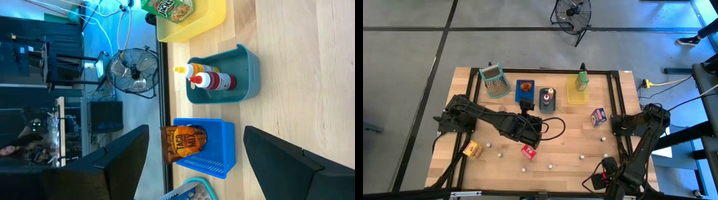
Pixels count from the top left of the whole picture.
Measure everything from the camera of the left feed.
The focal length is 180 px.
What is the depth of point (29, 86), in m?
3.605
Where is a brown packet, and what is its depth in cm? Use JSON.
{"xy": [183, 141], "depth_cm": 40.6}
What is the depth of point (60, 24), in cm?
404.6
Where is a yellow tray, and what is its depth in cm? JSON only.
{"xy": [205, 19], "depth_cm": 38.0}
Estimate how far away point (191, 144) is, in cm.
41.5
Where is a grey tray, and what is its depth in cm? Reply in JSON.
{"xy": [238, 75], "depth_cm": 37.3}
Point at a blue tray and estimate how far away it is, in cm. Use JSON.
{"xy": [213, 141], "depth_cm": 42.6}
